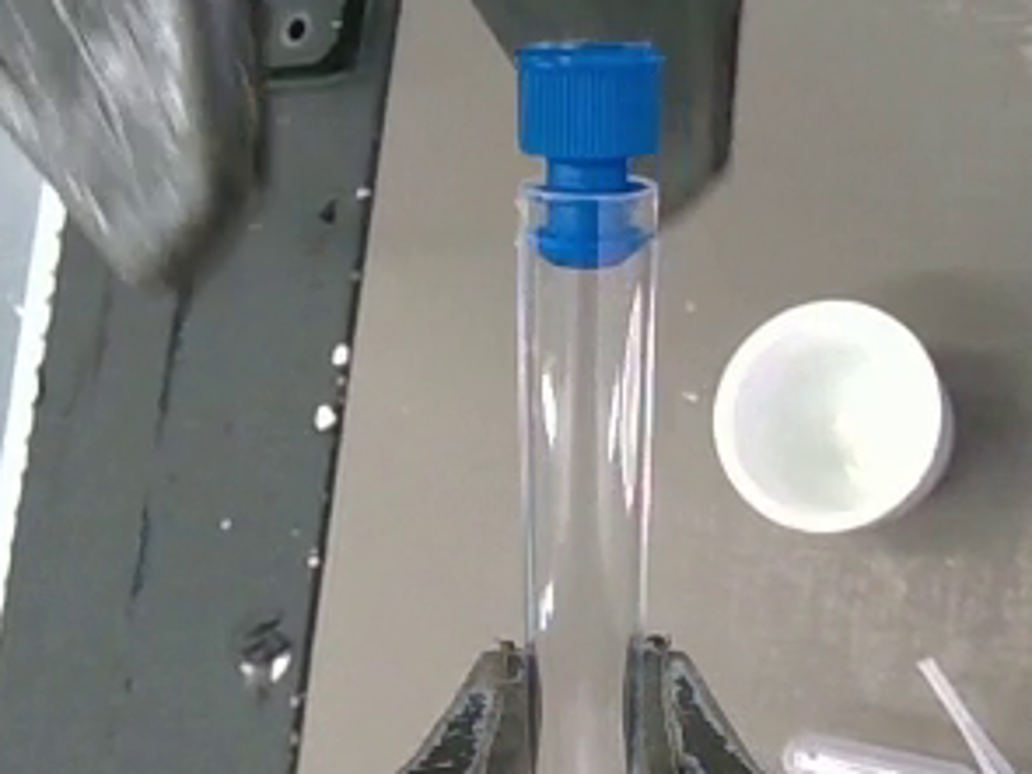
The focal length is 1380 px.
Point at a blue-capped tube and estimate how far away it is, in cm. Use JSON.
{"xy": [582, 96], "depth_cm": 11.7}
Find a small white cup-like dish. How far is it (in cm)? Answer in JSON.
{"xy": [830, 418], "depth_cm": 28.8}
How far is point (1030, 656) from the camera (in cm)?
27.9
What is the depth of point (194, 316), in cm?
39.3
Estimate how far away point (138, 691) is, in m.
0.387
